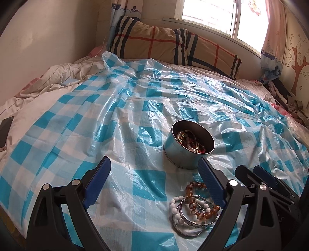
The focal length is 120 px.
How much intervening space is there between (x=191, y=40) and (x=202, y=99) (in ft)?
2.46

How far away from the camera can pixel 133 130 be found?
0.855 ft

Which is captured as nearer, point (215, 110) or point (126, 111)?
point (126, 111)

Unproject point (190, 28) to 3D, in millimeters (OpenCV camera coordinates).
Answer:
(338, -890, 785)

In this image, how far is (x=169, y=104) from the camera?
37.0cm

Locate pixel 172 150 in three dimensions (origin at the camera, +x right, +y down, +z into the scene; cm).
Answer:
(3.6, 4.7, 21.7)

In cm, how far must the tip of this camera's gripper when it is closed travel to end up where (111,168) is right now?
8.7

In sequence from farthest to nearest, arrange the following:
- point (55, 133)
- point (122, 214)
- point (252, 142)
point (252, 142) > point (55, 133) > point (122, 214)

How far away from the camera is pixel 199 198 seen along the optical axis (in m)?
0.17

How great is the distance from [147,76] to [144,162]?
52.9 cm

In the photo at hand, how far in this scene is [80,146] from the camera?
8.43 inches

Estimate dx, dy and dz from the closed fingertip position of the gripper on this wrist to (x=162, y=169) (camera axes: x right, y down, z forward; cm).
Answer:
(1.7, 4.4, 7.2)

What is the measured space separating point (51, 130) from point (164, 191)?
27.0cm

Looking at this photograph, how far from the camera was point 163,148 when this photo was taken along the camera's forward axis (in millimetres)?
246

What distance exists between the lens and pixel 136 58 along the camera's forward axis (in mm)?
817

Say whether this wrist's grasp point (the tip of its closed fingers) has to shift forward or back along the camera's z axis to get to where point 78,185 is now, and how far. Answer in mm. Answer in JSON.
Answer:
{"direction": "back", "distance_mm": 66}

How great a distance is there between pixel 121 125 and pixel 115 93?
173mm

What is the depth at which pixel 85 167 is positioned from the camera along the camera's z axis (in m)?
0.18

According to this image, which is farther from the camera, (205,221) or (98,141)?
(98,141)

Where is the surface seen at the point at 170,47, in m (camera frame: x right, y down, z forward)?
(0.136, -0.606, 0.777)

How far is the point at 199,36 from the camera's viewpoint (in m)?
0.78

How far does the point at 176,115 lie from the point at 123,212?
10.99 inches

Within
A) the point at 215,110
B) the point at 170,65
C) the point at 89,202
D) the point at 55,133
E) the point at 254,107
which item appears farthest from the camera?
the point at 170,65

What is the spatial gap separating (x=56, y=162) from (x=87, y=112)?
15.8 cm

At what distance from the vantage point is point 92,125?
259mm

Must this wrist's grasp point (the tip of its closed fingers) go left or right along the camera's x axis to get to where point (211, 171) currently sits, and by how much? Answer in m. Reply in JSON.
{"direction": "right", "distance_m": 0.049}

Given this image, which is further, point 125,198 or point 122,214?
point 125,198
